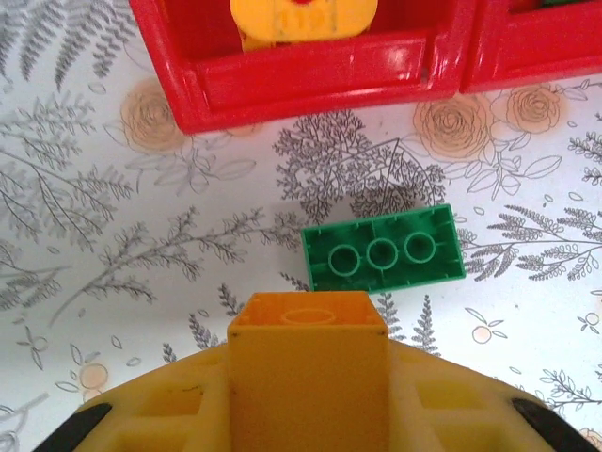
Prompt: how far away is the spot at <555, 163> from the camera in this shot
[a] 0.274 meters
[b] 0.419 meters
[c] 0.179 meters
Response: [c] 0.179 meters

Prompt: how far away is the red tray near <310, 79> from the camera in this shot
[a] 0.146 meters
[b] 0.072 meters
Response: [a] 0.146 meters

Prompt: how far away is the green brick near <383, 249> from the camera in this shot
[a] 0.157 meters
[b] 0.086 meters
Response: [a] 0.157 meters

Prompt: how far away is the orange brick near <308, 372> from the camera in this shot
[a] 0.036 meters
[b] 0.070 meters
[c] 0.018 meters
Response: [b] 0.070 meters

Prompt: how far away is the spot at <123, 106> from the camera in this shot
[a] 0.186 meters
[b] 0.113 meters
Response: [a] 0.186 meters

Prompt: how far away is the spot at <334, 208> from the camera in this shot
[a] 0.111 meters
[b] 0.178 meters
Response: [b] 0.178 meters

